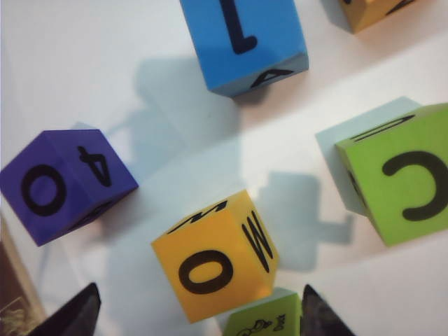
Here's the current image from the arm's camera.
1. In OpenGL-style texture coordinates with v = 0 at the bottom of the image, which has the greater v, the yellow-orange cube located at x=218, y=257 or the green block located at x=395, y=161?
The green block.
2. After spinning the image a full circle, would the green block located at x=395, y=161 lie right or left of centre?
Right.
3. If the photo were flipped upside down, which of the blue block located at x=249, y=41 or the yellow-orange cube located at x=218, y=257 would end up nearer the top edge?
The yellow-orange cube.
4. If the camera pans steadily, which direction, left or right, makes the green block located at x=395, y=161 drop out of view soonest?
Left.
